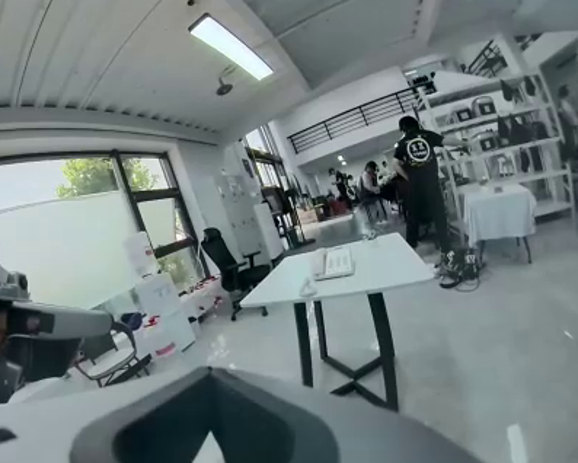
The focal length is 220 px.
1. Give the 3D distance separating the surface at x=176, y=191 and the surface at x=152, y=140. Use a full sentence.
In the real scene, the surface at x=176, y=191 and the surface at x=152, y=140 are separated by 0.88 m, point to point.
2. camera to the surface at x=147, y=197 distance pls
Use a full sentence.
Looking through the camera, the surface at x=147, y=197 is about 2.62 m away.
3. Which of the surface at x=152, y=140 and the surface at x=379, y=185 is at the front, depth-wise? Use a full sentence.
Weighing the surface at x=152, y=140 against the surface at x=379, y=185 for camera distance, the nearer is the surface at x=152, y=140.
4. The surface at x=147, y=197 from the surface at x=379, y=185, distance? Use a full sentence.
Measured in 3D, the distance from the surface at x=147, y=197 to the surface at x=379, y=185 is 4.46 m.
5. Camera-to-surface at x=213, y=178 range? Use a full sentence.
The distance between the lens and the surface at x=213, y=178 is 2.95 m.
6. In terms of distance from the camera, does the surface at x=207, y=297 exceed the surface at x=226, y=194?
Nope.
